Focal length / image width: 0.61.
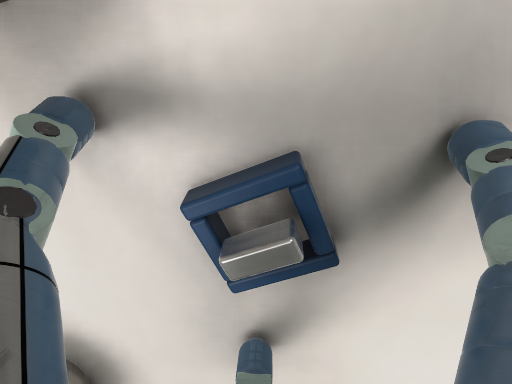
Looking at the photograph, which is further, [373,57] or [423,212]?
[423,212]

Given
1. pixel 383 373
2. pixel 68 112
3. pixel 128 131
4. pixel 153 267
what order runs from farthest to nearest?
pixel 383 373, pixel 153 267, pixel 128 131, pixel 68 112

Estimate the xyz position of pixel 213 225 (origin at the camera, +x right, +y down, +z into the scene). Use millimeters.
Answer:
(-17, 14, 130)

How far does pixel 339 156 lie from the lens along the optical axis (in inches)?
4.90

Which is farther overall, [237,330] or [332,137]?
[237,330]

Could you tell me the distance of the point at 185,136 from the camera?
0.124 m

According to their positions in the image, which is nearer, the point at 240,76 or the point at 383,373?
the point at 240,76

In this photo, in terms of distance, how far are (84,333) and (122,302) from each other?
0.039m

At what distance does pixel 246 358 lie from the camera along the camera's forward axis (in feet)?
0.528

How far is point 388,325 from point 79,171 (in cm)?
16.7

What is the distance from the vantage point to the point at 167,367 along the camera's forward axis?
19.8 cm

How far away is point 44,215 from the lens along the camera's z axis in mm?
70

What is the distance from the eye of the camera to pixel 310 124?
11.9cm

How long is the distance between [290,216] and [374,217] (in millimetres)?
36

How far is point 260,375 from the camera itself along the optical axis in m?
0.152

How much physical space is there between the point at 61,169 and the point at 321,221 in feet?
0.286

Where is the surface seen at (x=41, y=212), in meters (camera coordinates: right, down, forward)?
(-0.047, 0.004, 0.070)

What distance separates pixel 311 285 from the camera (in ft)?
0.518

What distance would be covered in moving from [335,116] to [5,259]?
103 millimetres

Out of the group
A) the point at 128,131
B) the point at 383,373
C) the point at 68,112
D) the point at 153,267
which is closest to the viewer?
the point at 68,112

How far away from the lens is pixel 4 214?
64 millimetres

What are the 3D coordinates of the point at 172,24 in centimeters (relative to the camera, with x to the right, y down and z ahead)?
(-2.8, -5.5, 10.6)
